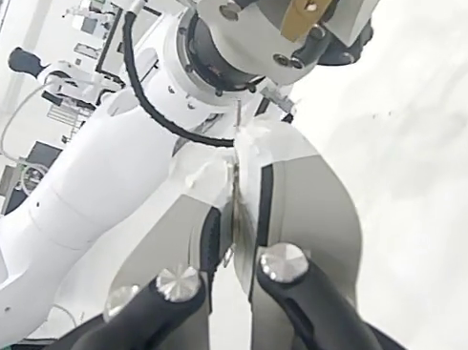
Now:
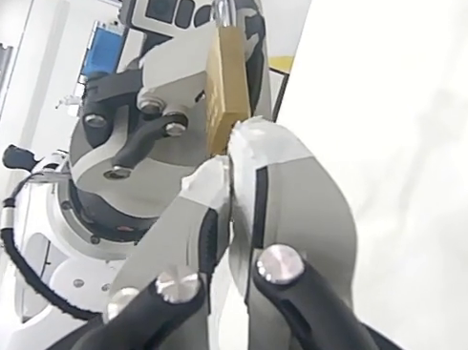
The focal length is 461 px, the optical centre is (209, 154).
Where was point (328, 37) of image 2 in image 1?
out of view
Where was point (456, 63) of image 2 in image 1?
out of view
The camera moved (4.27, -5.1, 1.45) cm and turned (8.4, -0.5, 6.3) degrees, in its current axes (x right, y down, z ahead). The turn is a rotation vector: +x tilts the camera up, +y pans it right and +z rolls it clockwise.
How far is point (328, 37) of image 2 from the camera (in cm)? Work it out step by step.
Same point in image 1: out of view, so can't triangulate
Estimated depth ~ 52.2 cm
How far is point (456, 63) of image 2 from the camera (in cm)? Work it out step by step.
Same point in image 1: out of view, so can't triangulate
Estimated depth ~ 31.5 cm
